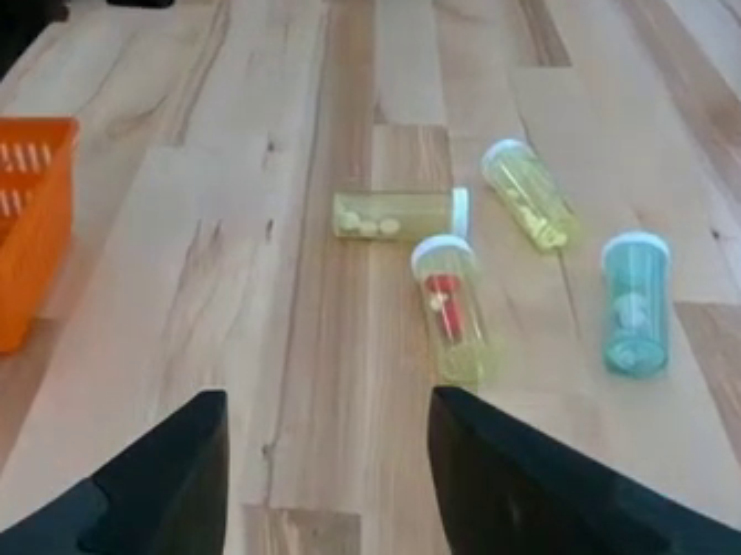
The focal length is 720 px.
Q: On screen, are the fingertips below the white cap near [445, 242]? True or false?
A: true
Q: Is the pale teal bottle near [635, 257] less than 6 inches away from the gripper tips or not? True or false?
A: false
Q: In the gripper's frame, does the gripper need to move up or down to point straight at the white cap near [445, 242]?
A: down
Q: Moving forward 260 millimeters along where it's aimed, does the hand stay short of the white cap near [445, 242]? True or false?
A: false
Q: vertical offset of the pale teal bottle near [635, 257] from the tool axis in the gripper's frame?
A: 1.2 inches down
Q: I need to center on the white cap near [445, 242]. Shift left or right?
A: right
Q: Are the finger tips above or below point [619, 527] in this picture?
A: above
